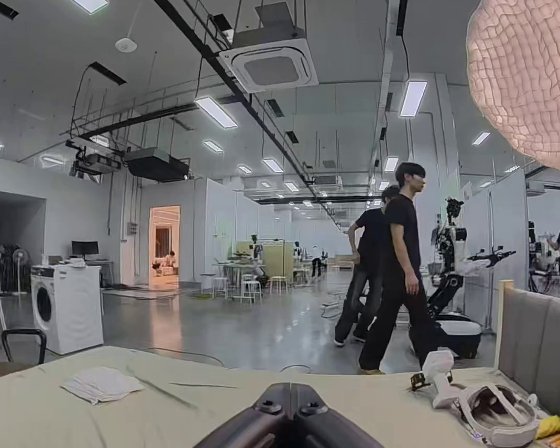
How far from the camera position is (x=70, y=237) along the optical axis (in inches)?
252.12

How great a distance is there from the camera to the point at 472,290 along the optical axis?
3566 mm

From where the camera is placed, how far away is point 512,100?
101.6cm

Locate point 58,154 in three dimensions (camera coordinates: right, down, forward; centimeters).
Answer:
(-591.1, -201.8, 648.6)

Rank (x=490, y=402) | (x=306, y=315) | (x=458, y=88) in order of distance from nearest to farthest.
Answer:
(x=490, y=402) < (x=306, y=315) < (x=458, y=88)

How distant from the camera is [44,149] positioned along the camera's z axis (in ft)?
20.248

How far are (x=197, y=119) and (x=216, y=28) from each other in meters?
3.497

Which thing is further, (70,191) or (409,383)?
(70,191)

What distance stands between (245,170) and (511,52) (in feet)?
26.115

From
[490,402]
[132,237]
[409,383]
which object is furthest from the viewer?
[132,237]

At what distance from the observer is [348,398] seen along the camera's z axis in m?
0.887

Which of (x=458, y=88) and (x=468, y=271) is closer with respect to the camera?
(x=468, y=271)

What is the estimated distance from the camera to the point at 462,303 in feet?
12.838

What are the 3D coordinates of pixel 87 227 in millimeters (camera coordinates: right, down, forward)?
(-5121, -21, 6906)

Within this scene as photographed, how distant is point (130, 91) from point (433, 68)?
725.6 centimetres

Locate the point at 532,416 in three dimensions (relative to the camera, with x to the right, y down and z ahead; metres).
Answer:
(0.679, 0.495, 0.481)

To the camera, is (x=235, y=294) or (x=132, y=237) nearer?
(x=235, y=294)

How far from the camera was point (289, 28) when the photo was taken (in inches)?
118.70

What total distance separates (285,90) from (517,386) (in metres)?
7.616

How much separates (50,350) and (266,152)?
723.0 cm

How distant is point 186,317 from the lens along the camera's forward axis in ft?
14.332

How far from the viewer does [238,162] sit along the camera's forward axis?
862.9 cm

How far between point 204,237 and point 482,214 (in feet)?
20.629
